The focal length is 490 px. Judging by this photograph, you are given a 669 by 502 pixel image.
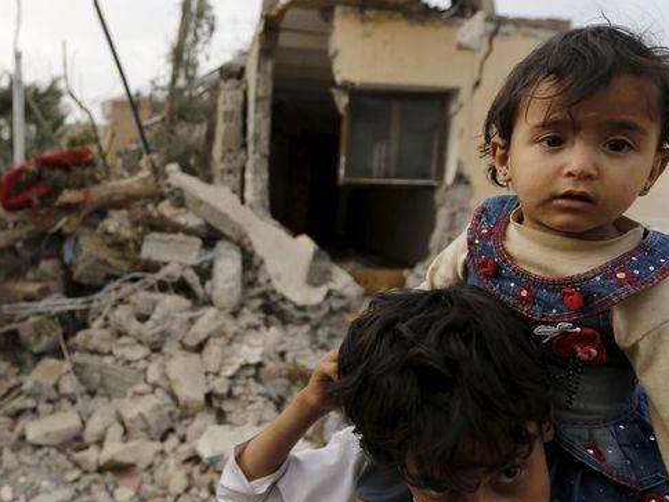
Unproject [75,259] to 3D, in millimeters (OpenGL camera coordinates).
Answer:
(-2501, -78, -4611)

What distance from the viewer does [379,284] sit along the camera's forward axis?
5923 mm

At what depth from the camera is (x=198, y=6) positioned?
9341 millimetres

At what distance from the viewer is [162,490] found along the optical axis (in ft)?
9.47

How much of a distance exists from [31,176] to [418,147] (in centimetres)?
417

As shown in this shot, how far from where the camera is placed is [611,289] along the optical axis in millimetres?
777

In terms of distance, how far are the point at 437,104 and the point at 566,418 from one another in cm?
536

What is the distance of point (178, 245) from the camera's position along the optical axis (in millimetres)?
4708

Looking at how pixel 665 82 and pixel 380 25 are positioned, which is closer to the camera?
pixel 665 82

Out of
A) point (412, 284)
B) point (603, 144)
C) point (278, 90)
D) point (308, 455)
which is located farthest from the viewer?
point (278, 90)

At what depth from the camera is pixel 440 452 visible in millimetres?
661

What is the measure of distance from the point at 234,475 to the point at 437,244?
525 cm

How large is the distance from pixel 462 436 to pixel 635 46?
675 millimetres

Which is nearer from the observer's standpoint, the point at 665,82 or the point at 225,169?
the point at 665,82

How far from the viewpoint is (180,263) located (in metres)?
4.65

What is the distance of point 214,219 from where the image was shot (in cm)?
505

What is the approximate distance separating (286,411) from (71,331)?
4071mm

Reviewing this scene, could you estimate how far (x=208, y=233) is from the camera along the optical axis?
16.6 feet

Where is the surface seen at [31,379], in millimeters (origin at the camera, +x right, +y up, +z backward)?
(-2361, -997, -3732)

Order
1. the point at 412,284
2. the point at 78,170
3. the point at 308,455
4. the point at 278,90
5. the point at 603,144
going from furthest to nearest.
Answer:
1. the point at 278,90
2. the point at 412,284
3. the point at 78,170
4. the point at 308,455
5. the point at 603,144

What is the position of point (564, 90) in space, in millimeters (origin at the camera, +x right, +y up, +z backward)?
(355, 250, -781)

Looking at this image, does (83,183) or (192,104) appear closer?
(83,183)

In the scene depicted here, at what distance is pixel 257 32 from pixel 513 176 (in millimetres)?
5448
